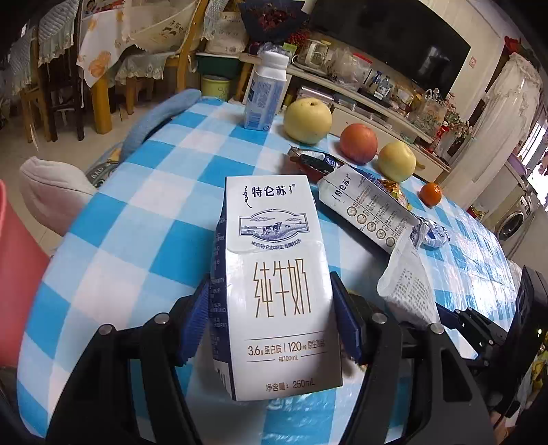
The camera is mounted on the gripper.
Looking through the camera, the white milk box is about 4in away.
The white milk box measures 2in across.
